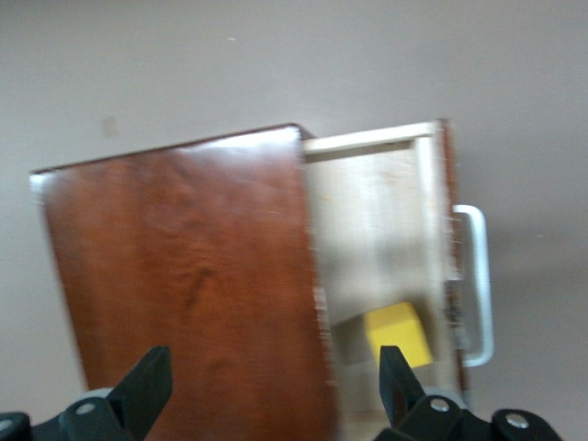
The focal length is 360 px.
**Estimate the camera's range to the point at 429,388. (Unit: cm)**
35.5 cm

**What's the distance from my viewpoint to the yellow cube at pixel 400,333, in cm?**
34.4 cm

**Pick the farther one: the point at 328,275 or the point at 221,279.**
the point at 328,275

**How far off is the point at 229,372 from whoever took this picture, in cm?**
33.6 cm

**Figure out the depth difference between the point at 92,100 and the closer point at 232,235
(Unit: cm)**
22.4 cm

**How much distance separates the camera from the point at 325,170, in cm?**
35.9 cm

